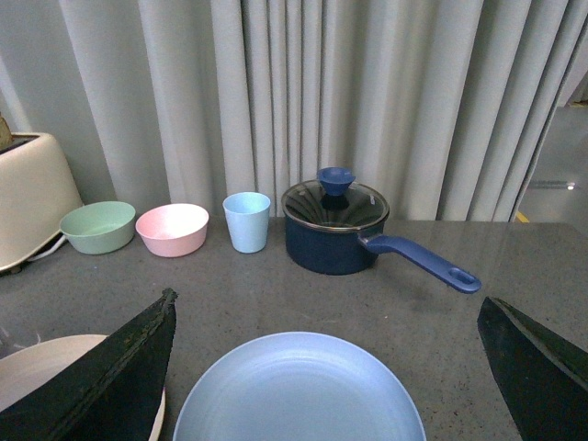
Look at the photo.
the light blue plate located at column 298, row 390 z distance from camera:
38.5 cm
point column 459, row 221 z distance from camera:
71.1 cm
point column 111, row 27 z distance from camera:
55.5 cm
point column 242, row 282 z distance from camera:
54.2 cm
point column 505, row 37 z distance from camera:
53.1 cm
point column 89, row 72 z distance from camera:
56.3 cm
